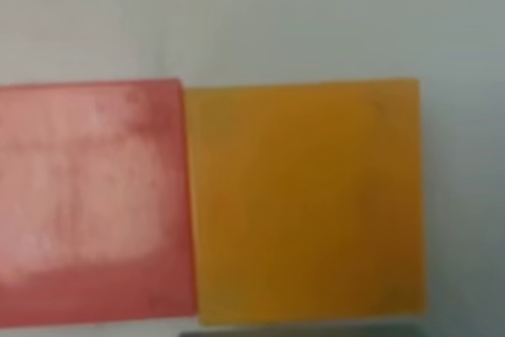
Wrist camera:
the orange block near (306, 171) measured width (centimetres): 3.9
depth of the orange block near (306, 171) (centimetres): 14.3
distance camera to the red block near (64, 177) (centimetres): 14.3
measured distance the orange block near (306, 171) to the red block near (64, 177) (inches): 1.6
